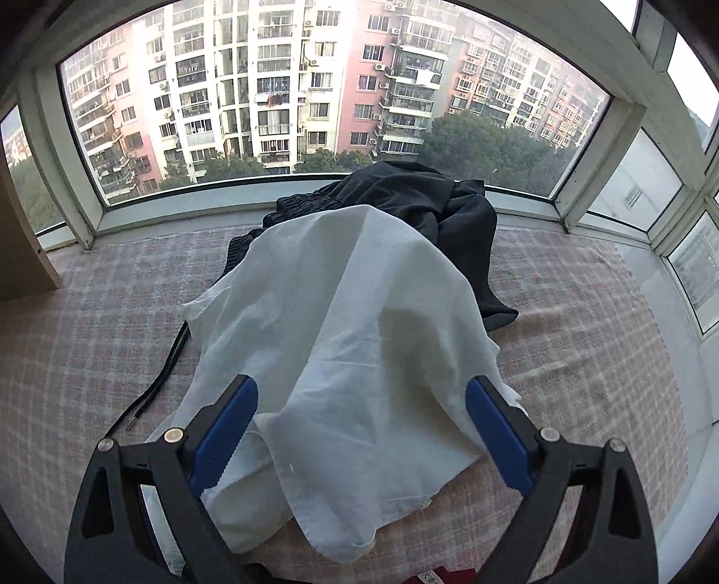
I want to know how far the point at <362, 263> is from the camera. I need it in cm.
13.6 centimetres
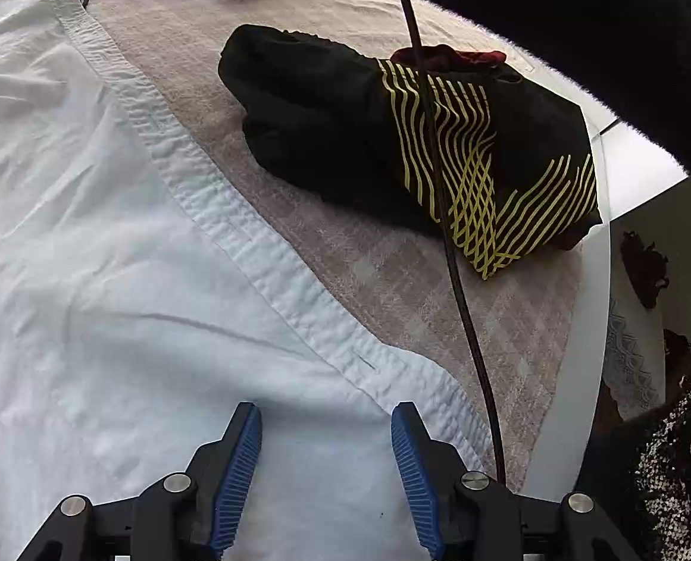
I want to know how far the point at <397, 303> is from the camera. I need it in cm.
18.0 centimetres
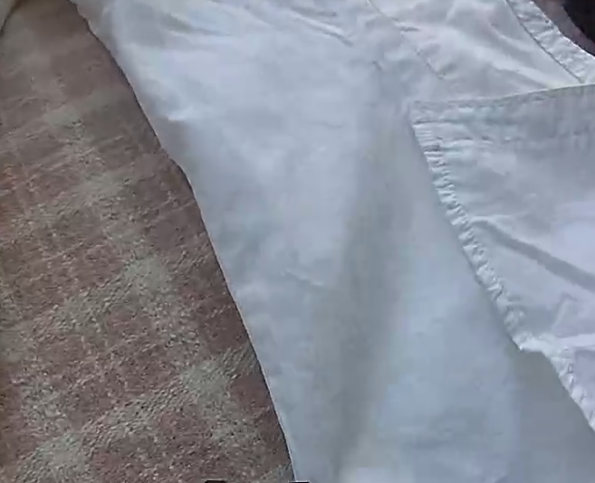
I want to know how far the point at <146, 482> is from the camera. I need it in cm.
14.2 centimetres
